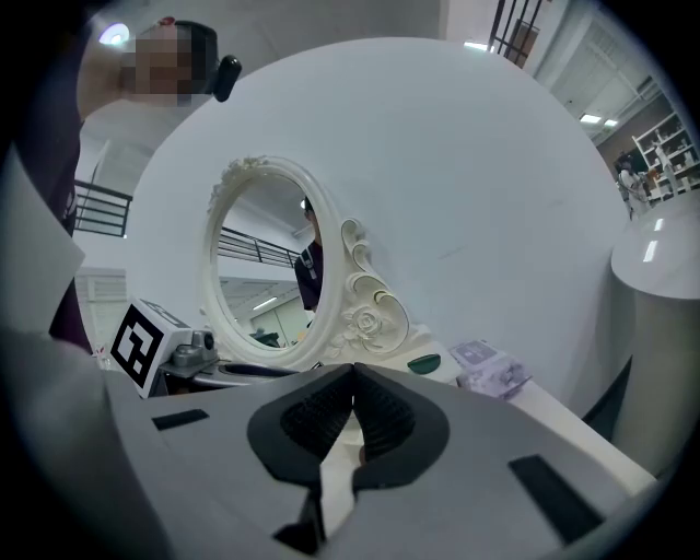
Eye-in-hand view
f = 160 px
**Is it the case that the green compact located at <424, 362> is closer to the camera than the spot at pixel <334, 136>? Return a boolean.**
True

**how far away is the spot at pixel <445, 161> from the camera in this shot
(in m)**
~0.360 metres

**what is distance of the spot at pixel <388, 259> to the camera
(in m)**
~0.389 metres

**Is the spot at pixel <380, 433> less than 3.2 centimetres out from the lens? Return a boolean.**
False

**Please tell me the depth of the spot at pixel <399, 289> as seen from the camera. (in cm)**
~38.3 centimetres

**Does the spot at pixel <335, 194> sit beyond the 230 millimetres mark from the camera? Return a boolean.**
True

